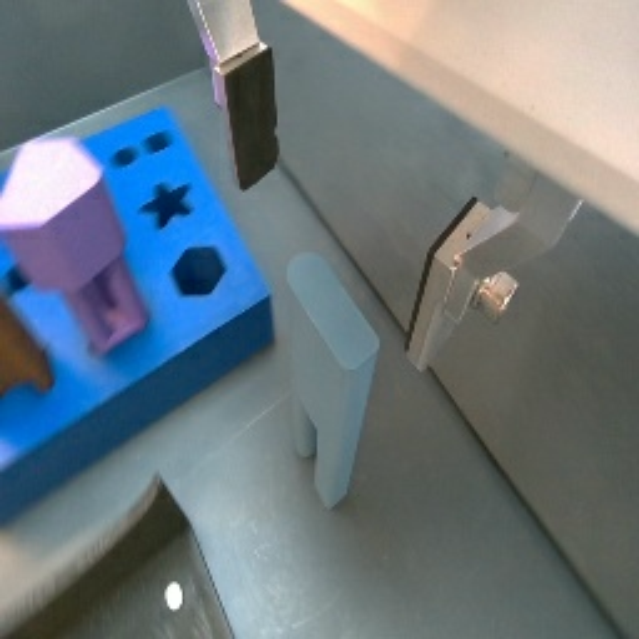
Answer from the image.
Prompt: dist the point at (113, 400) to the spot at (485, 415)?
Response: ~273 millimetres.

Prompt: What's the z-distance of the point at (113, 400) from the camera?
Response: ~267 millimetres.

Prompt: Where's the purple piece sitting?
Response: It's on top of the blue block with the shaped holes.

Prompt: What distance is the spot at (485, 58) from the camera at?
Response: ~69 millimetres.

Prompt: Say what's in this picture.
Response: A wrist camera view of gripper jaws over a grey surface with an upright two-legged block and a blue block with shaped holes.

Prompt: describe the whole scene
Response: Two gripper fingers with dark pads come in from the top and right, with a pale blue-grey two-pronged piece standing upright between and below them on a grey surface. To the left is a bright blue block with star, hexagon and round holes, with a purple piece and part of a brown one on it. A dark curved part with a small white spot shows at the bottom left.

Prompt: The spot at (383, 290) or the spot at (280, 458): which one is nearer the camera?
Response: The spot at (280, 458).

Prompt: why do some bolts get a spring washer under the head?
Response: To help keep tension on the bolt so it's less likely to work loose.

